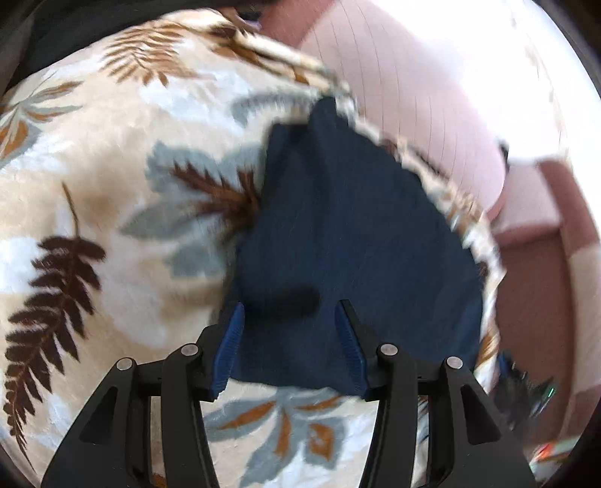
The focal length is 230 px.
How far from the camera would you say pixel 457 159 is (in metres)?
0.37

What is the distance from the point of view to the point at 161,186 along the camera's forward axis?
0.14m

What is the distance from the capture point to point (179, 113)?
166mm

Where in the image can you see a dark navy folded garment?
[349, 240]

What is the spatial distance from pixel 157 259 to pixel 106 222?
44 mm

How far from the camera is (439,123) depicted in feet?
1.09

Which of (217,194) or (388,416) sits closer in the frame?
(388,416)

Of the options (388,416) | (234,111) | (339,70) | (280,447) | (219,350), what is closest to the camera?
(388,416)

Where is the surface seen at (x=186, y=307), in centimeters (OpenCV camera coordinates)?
(-6.4, 3.7, 13.1)

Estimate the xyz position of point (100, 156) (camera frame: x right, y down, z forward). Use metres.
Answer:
(-0.140, -0.067, 0.118)

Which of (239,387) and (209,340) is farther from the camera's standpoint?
(239,387)

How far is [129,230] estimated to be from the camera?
12.3 centimetres

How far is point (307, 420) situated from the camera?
144 millimetres

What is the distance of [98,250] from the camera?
0.351 ft

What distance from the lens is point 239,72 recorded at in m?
0.23

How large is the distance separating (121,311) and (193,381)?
8.0cm

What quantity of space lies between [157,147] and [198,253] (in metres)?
0.09

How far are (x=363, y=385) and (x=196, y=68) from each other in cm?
30.9
